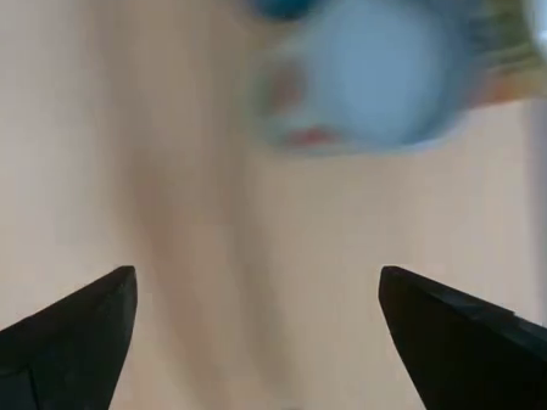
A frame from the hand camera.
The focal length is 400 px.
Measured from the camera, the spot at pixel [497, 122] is 273 millimetres away.
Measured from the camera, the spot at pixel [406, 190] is 254 millimetres away.
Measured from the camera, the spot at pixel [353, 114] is 144 millimetres away.
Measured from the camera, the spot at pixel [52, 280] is 224 millimetres away.
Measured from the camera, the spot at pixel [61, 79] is 217 millimetres away.
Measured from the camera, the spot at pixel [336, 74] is 142 millimetres away.
